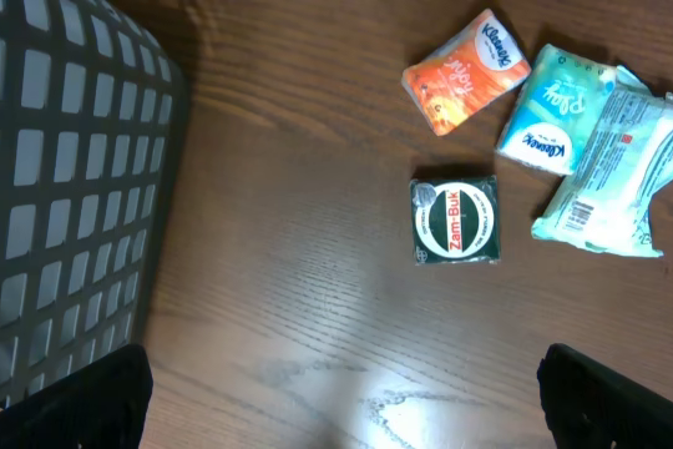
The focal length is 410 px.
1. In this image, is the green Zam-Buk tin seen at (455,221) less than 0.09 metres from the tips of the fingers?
nope
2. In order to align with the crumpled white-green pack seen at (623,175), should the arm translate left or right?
right
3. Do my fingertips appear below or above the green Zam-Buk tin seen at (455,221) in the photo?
below
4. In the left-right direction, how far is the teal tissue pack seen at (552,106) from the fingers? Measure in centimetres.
14.1 centimetres to the right
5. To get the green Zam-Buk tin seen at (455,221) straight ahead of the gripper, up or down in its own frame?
down
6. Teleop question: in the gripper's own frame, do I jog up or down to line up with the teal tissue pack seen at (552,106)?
up
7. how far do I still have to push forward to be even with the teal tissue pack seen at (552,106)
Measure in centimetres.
20.4 centimetres
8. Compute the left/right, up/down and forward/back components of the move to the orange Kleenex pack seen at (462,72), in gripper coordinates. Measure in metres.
0.081 metres to the right, 0.045 metres up, 0.216 metres forward
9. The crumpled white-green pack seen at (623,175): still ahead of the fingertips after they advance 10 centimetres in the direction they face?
yep
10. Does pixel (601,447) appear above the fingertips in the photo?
nope
